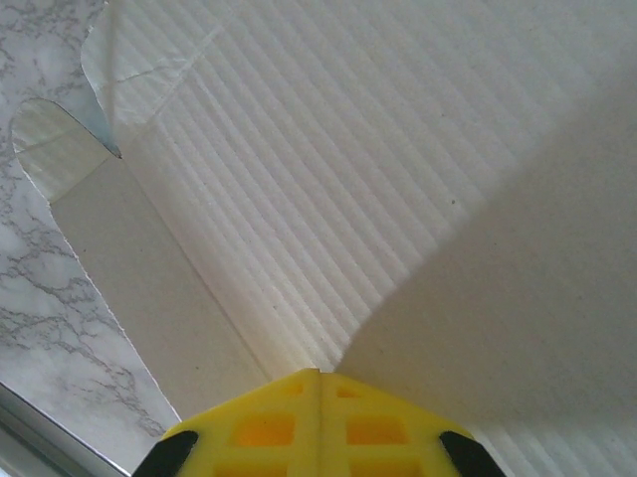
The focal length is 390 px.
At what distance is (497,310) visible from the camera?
0.257ft

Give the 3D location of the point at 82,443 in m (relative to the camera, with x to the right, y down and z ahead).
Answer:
(-0.084, 0.072, 0.139)

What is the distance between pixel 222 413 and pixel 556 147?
78 mm

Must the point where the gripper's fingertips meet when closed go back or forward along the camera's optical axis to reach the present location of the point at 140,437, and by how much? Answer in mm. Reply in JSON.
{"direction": "forward", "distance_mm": 31}

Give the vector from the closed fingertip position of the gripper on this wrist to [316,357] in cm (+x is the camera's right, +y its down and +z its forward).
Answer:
(-0.1, -0.8, 0.3)

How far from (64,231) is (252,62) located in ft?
0.234

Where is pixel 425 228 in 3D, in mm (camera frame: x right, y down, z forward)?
(22, -3, 82)

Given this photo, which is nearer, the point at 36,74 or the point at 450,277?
the point at 450,277

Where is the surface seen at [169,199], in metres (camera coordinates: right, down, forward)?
(-0.041, -0.012, 0.107)

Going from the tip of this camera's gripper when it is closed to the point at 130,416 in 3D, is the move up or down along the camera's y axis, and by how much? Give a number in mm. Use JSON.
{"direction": "down", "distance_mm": 20}

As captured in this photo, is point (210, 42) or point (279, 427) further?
point (210, 42)

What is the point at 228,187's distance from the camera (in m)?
0.099

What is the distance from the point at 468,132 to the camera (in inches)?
2.99

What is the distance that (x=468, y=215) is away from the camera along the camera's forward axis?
78 mm

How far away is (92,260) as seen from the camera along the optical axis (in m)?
0.109

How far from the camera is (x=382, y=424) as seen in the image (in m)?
0.071

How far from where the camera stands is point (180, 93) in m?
0.101

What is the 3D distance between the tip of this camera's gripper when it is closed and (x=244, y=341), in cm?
2.5

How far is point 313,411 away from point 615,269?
60 millimetres

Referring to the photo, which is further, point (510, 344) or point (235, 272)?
point (235, 272)

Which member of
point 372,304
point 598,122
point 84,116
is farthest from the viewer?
point 84,116

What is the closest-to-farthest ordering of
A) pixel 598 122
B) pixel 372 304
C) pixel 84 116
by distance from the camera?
pixel 598 122, pixel 372 304, pixel 84 116

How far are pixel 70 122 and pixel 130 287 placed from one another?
0.051 m

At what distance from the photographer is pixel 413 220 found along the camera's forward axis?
0.270ft

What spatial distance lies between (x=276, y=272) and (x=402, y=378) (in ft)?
0.126

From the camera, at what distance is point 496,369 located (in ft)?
0.262

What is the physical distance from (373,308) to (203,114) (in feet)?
0.209
